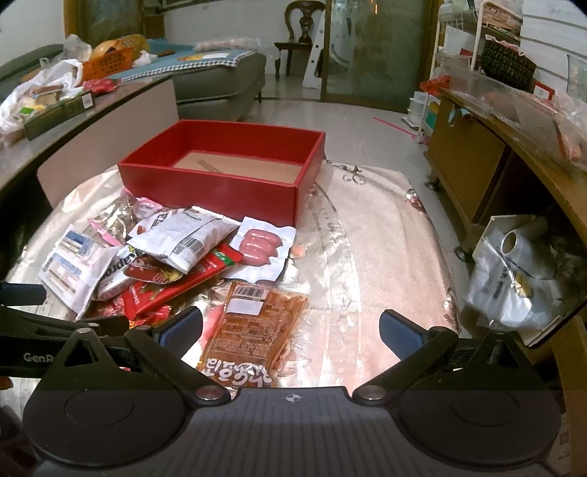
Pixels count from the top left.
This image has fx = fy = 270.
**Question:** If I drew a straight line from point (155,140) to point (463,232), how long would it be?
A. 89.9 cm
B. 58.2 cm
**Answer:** A.

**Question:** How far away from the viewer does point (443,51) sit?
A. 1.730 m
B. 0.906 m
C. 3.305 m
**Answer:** B.

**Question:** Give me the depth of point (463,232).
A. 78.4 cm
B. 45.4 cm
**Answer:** A.

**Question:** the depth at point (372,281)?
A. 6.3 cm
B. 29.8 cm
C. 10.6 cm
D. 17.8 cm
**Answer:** B.

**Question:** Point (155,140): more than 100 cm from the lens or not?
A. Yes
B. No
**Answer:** B.

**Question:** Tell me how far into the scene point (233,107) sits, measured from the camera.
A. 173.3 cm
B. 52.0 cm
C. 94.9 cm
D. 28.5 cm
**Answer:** C.

